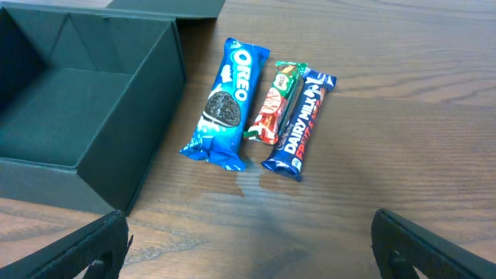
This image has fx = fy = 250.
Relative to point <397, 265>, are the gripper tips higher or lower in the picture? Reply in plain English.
In the picture, the gripper tips appear higher than point <397, 265>.

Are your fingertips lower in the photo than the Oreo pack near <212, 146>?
Yes.

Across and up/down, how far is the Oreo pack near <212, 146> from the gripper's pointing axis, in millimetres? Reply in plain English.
Shift 29 mm left and 24 mm down.

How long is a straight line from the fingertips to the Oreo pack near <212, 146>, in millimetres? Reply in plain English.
125 mm, roughly.

